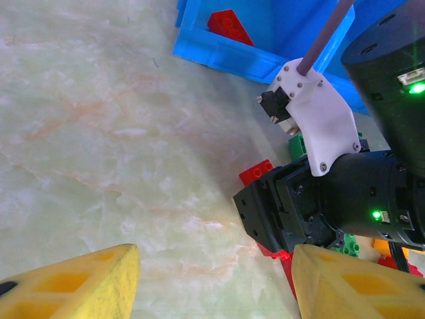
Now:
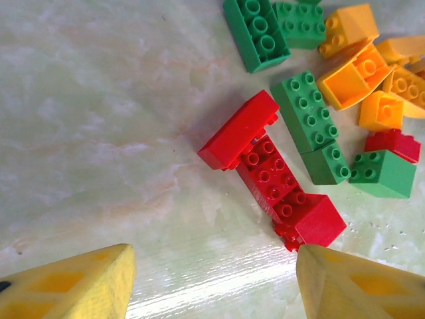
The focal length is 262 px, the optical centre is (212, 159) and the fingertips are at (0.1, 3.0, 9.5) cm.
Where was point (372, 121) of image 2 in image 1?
[385, 248]
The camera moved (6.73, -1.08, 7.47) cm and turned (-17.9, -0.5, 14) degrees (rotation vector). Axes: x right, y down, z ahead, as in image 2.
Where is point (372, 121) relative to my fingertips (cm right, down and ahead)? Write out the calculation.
Match in image 1: (385, 248)
Lens distortion: small, but there's too little parallax to triangulate reliably
Depth: about 23.9 cm
Right of the camera: about 14.8 cm
Down from the camera: about -3.5 cm
Offset = (right, down, depth) - fingertips = (14.8, -3.5, 23.9) - (0.1, 3.0, 9.5) = (14.7, -6.5, 14.4) cm
Between the fingers? no
